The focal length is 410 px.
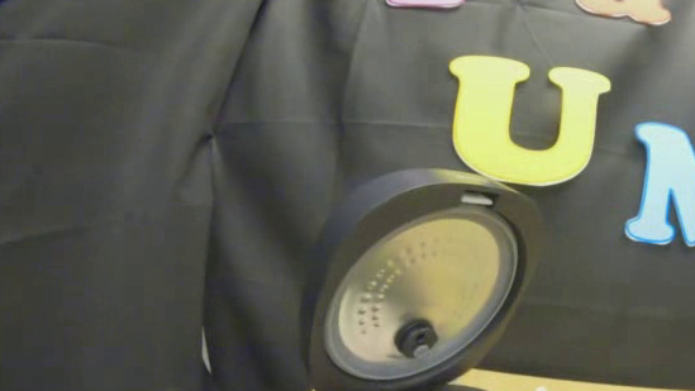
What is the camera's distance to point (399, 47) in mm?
944

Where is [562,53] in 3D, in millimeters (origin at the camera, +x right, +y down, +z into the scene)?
(456, -419, 818)

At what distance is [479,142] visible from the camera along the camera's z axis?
2.793 feet

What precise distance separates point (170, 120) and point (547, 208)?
2.848 ft

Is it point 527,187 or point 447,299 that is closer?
point 447,299

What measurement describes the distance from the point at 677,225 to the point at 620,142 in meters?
0.255

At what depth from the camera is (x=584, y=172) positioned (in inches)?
30.44

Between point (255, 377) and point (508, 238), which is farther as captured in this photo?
point (255, 377)

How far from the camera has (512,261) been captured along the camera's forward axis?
0.397m

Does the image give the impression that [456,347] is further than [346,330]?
Yes

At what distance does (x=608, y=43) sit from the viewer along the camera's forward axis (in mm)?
784

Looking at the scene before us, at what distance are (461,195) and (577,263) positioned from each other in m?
0.607

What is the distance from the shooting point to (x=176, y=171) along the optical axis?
0.883m

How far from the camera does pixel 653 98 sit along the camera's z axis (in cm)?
73.6

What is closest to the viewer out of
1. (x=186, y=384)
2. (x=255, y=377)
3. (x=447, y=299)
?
(x=447, y=299)

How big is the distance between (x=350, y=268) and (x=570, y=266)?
25.76 inches

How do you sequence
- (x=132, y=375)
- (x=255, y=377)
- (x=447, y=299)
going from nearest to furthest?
(x=447, y=299), (x=132, y=375), (x=255, y=377)

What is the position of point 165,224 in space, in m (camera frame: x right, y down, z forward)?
(-0.413, 0.042, 0.851)

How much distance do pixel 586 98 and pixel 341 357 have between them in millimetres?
811

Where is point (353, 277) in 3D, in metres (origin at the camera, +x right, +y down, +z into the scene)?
(0.005, 0.077, 0.332)

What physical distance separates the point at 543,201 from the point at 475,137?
0.220m

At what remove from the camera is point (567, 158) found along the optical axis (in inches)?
30.83

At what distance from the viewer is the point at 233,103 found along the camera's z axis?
3.322 feet
